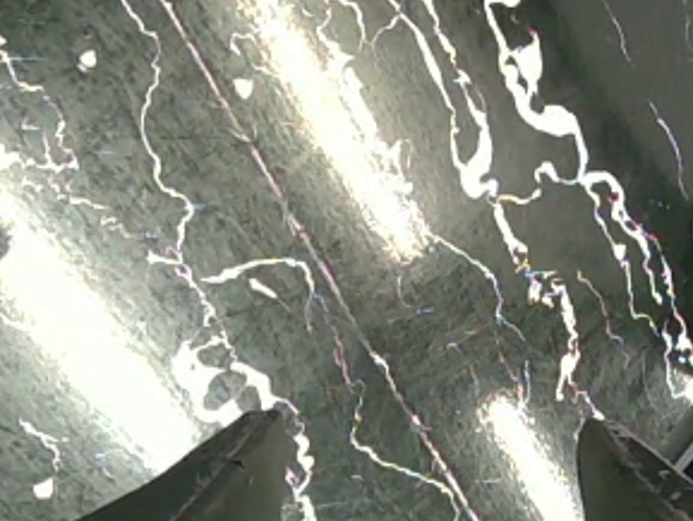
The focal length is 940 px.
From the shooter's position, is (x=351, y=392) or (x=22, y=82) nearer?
(x=22, y=82)

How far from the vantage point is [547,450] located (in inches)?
15.74

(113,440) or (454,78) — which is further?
(454,78)

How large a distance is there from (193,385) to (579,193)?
184 millimetres

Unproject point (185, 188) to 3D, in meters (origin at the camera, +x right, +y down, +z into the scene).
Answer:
(-0.049, -0.022, 0.298)

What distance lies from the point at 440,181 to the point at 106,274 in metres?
0.13

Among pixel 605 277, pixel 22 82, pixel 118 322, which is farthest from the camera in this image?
pixel 605 277

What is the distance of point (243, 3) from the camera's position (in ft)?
0.99

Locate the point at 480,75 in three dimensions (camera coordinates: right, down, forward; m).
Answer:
(0.051, -0.070, 0.355)

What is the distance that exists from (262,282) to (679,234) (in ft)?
0.72

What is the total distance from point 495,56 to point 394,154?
0.06 m

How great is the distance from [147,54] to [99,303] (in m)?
0.07

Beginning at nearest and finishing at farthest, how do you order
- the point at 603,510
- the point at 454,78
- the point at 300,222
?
the point at 603,510 → the point at 300,222 → the point at 454,78

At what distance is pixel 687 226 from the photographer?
1.424 ft

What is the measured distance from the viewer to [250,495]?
124 mm

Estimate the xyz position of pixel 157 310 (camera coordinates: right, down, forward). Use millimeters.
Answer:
(-58, 16, 297)

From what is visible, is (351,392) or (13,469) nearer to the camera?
(13,469)

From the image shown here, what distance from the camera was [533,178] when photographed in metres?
0.38

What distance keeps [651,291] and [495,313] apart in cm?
9.8

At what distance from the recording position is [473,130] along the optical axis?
0.36m

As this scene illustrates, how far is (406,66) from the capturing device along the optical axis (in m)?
0.34

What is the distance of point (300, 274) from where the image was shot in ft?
1.06

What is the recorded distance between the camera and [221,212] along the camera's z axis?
30.5cm
